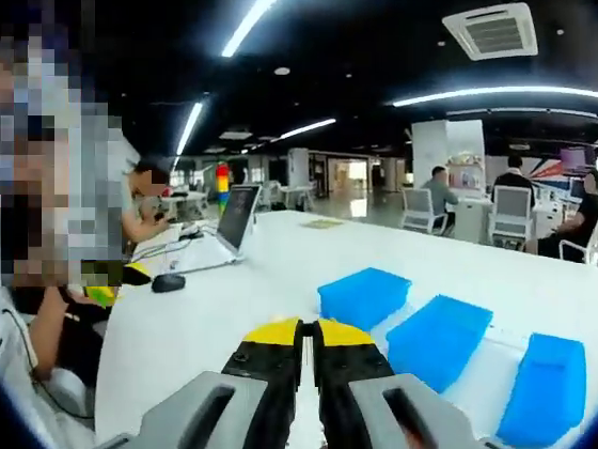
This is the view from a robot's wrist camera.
Query: I'd like to know how much farther the surface at (249,74) is than the surface at (278,276) from where the camera is. Measure in meters. Tell me briefly.
Result: That's about 2.06 m.
Query: Tell me the distance from the camera to the surface at (427,338). Measure in meters. Tell me briefly.
Result: Its depth is about 0.27 m.
Query: In this picture, how far from the camera is the surface at (364,156) in meters? Tell me briefly.
Result: About 4.54 m.
